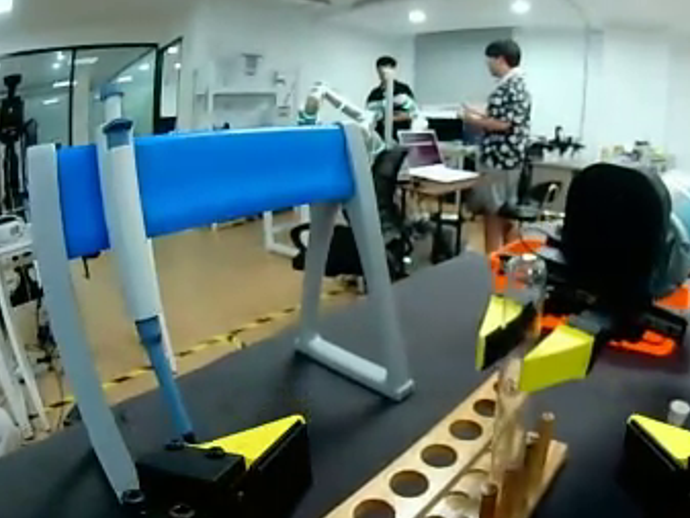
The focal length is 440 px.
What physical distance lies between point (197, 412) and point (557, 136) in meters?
4.648

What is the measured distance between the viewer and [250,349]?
0.546 metres

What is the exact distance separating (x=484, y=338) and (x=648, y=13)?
4.840m

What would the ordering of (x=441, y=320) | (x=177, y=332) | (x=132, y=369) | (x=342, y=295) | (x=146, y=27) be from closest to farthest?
1. (x=441, y=320)
2. (x=132, y=369)
3. (x=177, y=332)
4. (x=342, y=295)
5. (x=146, y=27)

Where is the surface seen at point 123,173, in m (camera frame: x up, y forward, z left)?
(0.049, 0.232, 0.135)

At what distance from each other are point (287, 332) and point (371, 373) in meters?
0.168

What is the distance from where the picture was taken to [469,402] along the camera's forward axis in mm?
284

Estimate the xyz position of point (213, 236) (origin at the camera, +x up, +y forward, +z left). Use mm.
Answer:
(217, 4156, 1305)

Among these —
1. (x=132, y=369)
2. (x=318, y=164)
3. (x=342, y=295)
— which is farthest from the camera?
(x=342, y=295)

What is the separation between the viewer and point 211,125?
442.4cm

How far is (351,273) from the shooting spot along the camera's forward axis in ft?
6.066

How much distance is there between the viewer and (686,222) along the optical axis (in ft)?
0.903

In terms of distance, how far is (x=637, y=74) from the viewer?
3717 mm

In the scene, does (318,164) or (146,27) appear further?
(146,27)

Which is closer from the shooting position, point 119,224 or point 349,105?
point 119,224

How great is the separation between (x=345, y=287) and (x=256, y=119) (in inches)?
110.95

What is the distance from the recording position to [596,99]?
4154 mm

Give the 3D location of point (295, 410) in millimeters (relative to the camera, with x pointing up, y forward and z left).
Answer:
(-151, 424, 55)

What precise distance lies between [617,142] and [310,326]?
489.0cm

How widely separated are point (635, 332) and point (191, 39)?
16.699 ft

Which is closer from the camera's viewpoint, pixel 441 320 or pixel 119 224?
pixel 119 224

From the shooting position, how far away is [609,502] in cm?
25.7

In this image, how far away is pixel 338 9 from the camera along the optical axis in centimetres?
462.3
